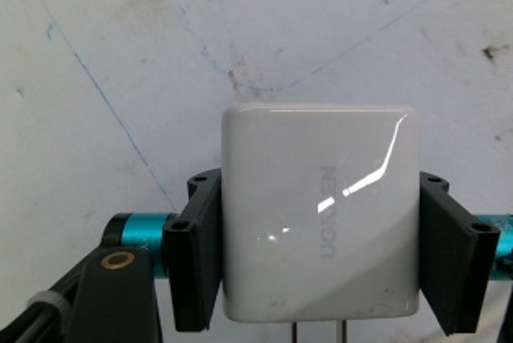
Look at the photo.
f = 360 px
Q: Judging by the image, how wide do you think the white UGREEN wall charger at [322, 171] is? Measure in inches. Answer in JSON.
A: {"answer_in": 1.9}
